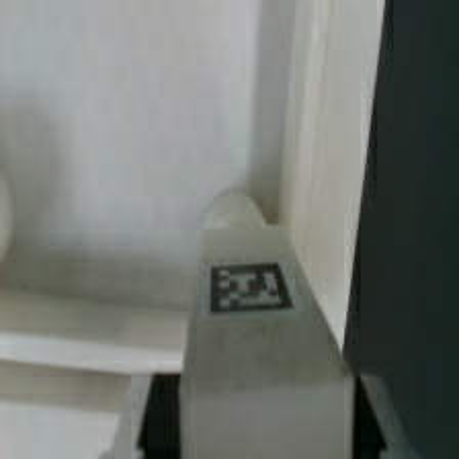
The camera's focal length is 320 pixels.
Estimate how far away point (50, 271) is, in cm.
14.5
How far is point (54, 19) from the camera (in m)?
0.133
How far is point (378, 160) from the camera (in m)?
0.157
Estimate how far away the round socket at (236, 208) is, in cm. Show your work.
Physical size ~ 2.3 cm
Edges: (208, 211), (259, 206)
Size in pixels = sqrt((259 - 208)**2 + (211 - 206)**2) = 51 px
Distance = focal length * physical size / size in pixels = 320 * 2.3 / 51 = 14.4 cm
